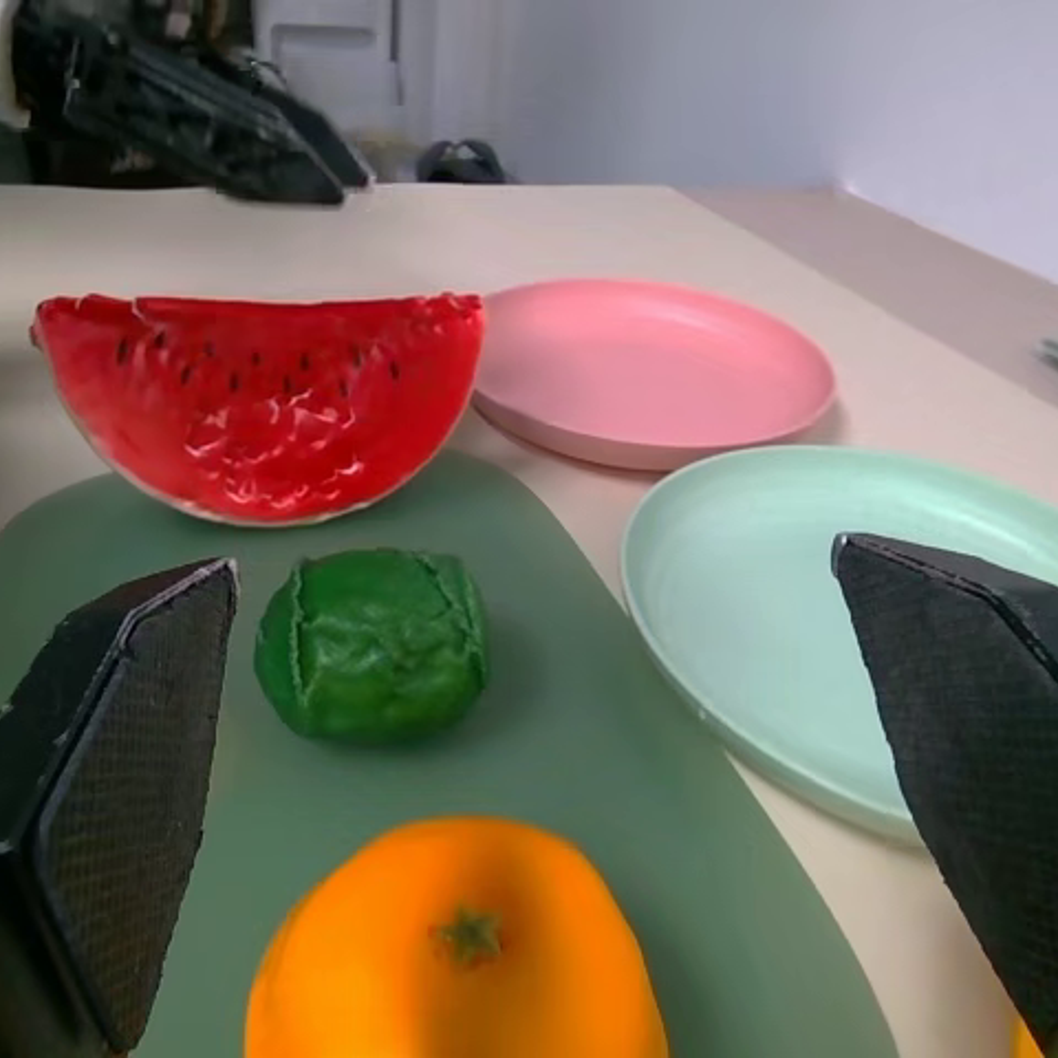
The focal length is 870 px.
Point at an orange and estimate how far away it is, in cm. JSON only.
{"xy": [457, 977], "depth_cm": 14.0}
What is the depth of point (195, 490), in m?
0.31
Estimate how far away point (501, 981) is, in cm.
14.1
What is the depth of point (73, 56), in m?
0.28
